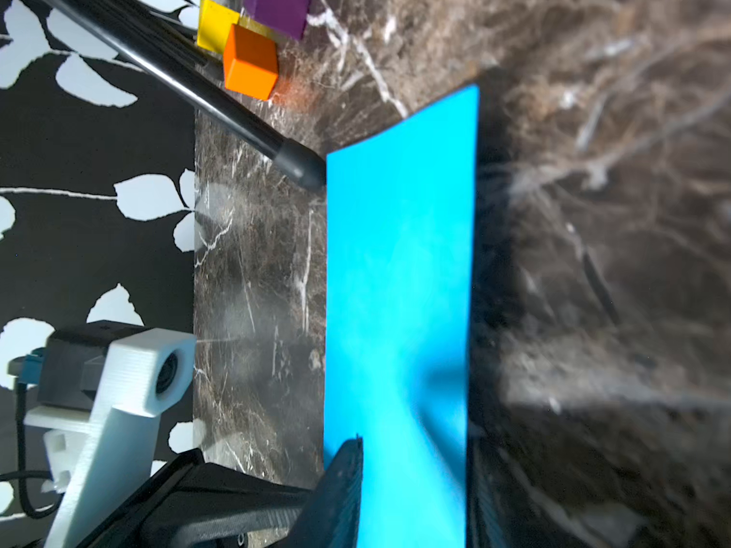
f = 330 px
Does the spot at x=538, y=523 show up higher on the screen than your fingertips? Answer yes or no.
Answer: no
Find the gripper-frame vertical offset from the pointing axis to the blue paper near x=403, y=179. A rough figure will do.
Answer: 0.06 m up
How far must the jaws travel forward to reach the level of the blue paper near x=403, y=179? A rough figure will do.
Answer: 0.05 m
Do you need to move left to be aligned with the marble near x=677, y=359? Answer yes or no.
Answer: no
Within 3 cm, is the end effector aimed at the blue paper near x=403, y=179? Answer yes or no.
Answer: no
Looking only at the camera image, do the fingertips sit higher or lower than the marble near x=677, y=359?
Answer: lower
